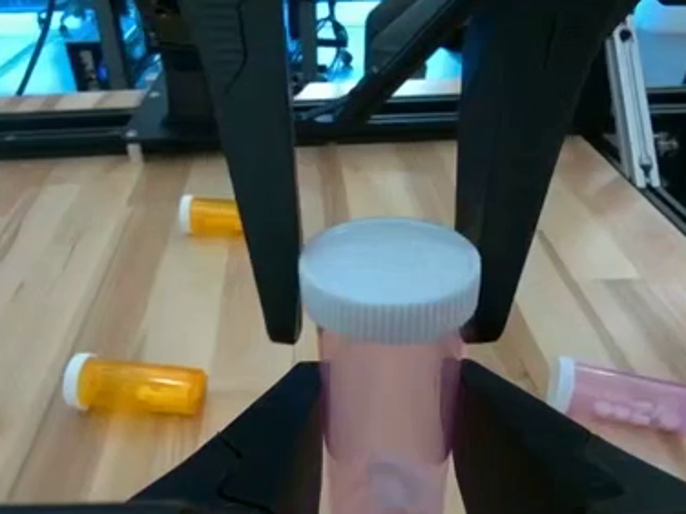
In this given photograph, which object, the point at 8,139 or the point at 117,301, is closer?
the point at 117,301

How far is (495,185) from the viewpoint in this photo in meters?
0.092

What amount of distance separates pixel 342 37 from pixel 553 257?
2.939 metres

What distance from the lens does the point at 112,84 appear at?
5.959 feet

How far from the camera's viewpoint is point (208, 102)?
536mm

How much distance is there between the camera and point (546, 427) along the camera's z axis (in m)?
0.077

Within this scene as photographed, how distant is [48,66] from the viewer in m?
2.908

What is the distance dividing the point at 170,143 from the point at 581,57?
1.587 feet

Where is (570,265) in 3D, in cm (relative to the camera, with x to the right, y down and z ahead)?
(14.9, 0.6, 39.1)

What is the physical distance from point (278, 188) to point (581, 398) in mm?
234

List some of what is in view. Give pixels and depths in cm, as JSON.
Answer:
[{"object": "pink medicine bottle", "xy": [382, 431], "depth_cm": 9.0}]

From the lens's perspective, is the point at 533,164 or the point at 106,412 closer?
the point at 533,164

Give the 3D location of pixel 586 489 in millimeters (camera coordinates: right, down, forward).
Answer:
(25, 24, 61)

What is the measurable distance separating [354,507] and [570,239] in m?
0.360

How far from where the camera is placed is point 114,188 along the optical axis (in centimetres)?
48.8

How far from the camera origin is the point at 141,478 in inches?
9.89

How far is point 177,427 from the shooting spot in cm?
27.5
